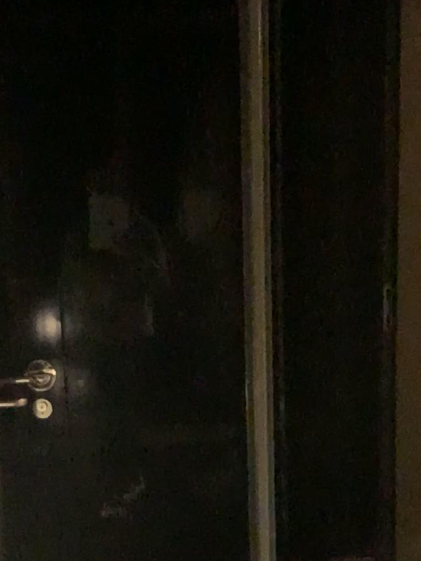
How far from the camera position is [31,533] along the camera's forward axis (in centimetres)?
249

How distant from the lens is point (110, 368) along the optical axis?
96.7 inches

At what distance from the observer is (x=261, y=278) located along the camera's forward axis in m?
2.27

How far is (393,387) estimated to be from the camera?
2451 millimetres

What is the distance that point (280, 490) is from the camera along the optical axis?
2.44 metres

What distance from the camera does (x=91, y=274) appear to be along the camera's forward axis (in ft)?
7.92

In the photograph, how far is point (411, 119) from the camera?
240 centimetres

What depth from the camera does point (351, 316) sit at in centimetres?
243

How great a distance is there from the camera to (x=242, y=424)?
2300 mm
